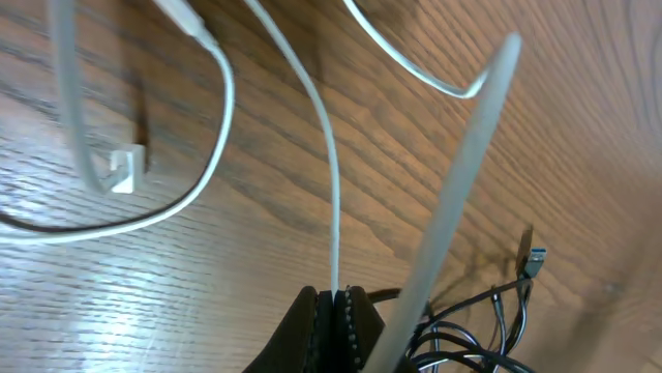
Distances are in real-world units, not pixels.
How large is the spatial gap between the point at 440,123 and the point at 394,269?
0.10 m

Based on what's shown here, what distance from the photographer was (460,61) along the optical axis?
0.596 feet

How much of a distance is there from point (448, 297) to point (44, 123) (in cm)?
26.6

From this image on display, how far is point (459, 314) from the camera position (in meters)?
0.28

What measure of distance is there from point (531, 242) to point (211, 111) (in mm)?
286

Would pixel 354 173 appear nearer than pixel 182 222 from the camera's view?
No

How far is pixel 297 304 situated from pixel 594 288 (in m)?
0.49

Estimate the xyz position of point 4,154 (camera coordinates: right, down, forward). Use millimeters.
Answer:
(-108, -10, 109)

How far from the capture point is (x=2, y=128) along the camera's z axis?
0.11m

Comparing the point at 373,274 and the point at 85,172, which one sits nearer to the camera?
the point at 85,172

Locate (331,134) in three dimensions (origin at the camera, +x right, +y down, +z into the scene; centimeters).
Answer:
(-0.1, -2.5, 16.2)

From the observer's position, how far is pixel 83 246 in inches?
5.11

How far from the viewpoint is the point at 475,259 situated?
262mm

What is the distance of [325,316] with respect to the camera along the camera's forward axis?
0.270 feet

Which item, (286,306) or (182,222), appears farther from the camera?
(286,306)

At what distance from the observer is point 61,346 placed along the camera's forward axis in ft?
0.46

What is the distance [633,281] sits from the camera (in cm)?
48.4
